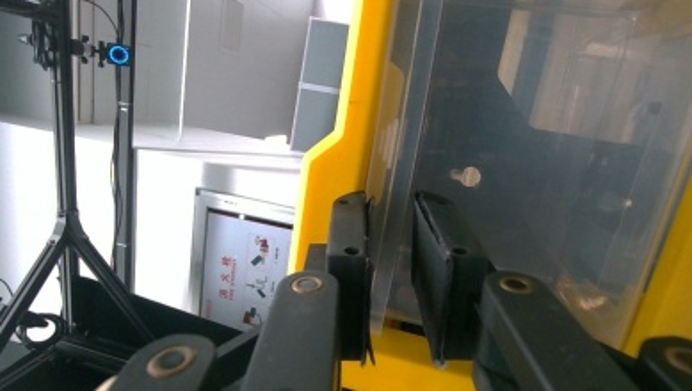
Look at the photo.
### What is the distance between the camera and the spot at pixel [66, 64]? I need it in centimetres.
115.5 centimetres

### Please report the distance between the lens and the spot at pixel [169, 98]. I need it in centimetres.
202.7 centimetres

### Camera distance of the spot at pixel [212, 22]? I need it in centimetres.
224.3 centimetres

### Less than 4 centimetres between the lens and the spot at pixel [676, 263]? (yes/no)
no

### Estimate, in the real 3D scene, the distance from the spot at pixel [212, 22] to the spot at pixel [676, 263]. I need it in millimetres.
2530 millimetres

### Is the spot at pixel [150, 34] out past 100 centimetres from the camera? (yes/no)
yes

